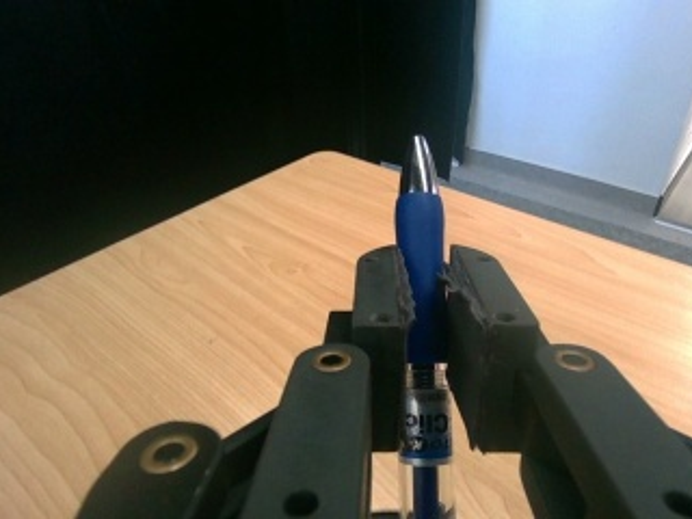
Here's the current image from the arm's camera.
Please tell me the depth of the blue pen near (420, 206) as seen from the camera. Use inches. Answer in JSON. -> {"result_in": 4.1}
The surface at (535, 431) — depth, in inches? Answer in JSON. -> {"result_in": 2.6}
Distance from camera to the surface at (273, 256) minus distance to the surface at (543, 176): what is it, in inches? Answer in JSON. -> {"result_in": -52.6}
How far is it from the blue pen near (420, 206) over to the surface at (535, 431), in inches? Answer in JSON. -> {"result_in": 2.1}
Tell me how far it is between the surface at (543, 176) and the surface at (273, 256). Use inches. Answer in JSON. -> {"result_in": 63.0}
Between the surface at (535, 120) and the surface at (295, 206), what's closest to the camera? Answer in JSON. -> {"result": "surface at (295, 206)"}
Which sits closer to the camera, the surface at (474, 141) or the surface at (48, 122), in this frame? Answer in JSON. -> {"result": "surface at (48, 122)"}
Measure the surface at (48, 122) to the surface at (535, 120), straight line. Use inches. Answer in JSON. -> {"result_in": 58.5}
